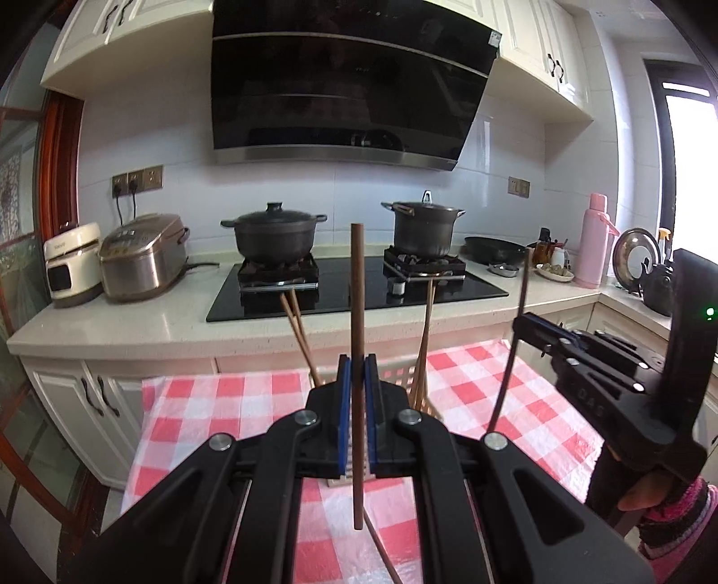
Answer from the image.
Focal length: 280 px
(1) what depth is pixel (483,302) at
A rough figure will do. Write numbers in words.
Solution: Six hundred eighty-two millimetres.
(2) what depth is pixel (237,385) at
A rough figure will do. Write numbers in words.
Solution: Four hundred ninety-five millimetres.
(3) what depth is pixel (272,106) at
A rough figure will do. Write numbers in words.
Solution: Six hundred eighty-one millimetres.
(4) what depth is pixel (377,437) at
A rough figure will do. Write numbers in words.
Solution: Seventy-two millimetres.
